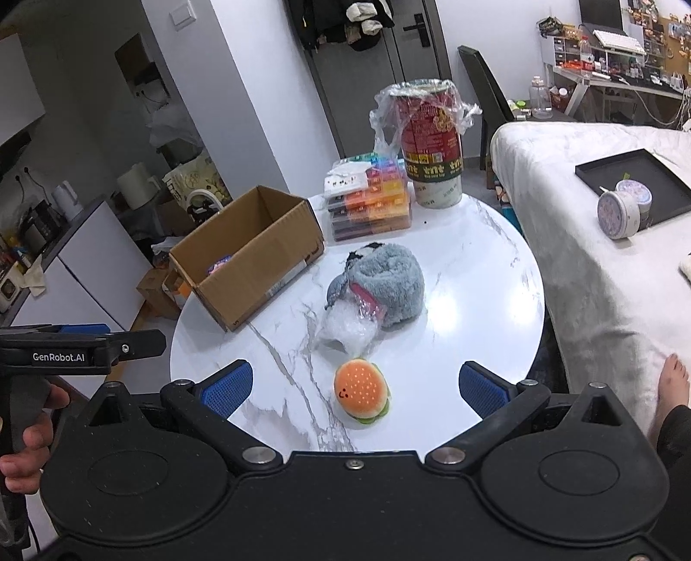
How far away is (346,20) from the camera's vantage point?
3.896 feet

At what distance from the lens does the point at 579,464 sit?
0.145 ft

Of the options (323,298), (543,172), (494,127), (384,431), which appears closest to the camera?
(384,431)

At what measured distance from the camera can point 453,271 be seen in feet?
1.38

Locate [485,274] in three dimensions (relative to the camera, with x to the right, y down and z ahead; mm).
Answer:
(171, -13, 401)

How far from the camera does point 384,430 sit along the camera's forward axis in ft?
0.97

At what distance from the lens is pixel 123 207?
177.0 centimetres

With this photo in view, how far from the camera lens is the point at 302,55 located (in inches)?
58.78

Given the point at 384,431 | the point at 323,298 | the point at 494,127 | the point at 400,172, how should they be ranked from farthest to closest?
the point at 494,127
the point at 400,172
the point at 323,298
the point at 384,431

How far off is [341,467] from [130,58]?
269.0cm

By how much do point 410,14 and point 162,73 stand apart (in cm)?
153.0

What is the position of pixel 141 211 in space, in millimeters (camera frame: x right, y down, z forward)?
(-1356, -466, 1686)

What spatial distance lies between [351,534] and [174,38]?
126.8 cm

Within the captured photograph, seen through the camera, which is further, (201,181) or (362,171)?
(201,181)

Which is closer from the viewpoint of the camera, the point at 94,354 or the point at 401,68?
the point at 94,354

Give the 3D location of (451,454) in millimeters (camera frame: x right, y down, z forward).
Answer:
(19, 34, 57)

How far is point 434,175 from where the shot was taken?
0.48m

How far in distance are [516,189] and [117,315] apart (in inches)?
84.35

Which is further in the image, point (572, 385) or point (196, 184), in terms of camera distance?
point (196, 184)

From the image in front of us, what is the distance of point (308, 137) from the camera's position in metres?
1.47

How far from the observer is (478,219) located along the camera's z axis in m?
0.48

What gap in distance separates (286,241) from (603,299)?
72.3cm

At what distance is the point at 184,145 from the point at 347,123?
126.2cm
